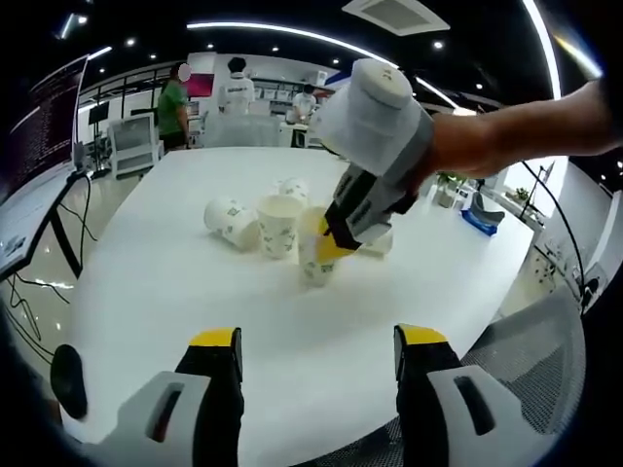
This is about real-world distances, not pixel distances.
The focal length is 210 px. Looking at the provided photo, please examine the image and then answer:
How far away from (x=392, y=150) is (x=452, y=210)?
80.9 centimetres

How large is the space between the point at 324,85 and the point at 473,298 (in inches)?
243.13

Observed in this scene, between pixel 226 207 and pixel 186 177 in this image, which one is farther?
pixel 186 177

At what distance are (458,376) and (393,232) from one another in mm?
452

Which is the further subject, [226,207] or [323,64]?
[323,64]

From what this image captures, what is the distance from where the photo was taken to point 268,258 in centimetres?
32.9

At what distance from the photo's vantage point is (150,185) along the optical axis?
1.615ft

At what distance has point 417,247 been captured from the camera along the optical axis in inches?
16.96

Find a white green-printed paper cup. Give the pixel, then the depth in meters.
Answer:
(315, 255), 0.246 meters

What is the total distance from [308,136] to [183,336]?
311.4 centimetres

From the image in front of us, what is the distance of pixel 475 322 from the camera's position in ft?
0.842

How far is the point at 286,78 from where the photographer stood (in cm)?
413.7

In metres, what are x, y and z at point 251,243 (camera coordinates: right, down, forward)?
(-0.106, 0.016, 0.327)

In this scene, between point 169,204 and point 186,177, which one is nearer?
point 169,204

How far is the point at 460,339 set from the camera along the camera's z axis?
0.230m

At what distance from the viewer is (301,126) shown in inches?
113.07

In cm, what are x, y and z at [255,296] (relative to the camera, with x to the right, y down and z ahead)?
(-8.2, 8.4, 26.2)

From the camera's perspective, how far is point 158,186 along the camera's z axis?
0.492m
